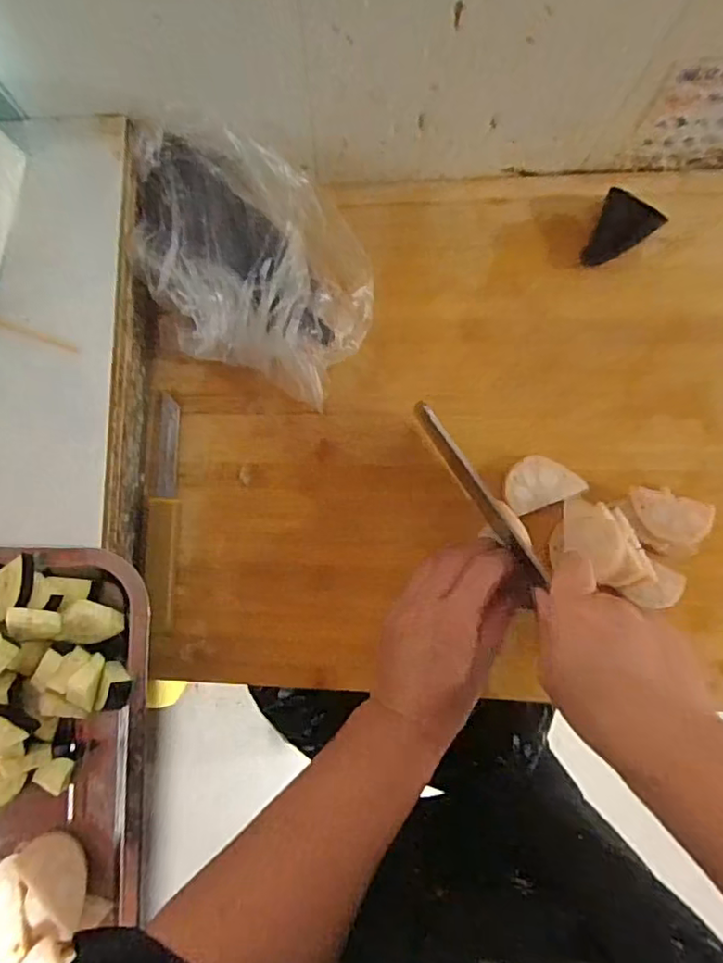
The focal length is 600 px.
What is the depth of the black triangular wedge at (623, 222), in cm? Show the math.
Edge pixels: (627, 191), (588, 267)
Actual size: about 6.1 cm
Size in pixels = sqrt((627 - 588)^2 + (267 - 191)^2) = 85 px
Distance from the camera = focal length * actual size / size in pixels = 600 * 6.1 / 85 = 43.1 cm
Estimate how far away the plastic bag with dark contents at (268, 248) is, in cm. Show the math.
Edge pixels: (134, 122), (318, 406)
Actual size: about 24.0 cm
Size in pixels = sqrt((318 - 134)^2 + (406 - 122)^2) = 338 px
Distance from the camera = focal length * actual size / size in pixels = 600 * 24.0 / 338 = 42.6 cm
